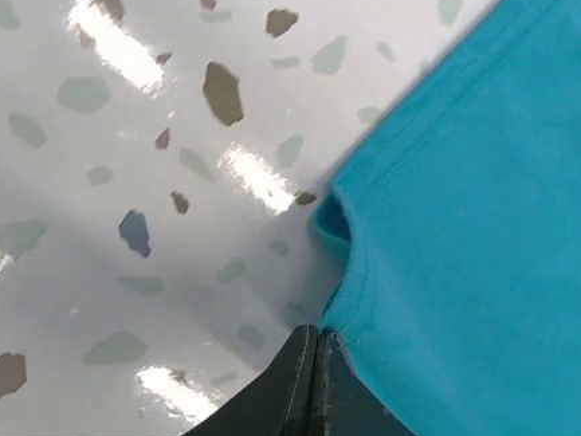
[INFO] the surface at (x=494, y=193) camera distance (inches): 8.6
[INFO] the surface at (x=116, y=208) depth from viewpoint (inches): 7.0
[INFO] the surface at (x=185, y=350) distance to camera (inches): 7.5
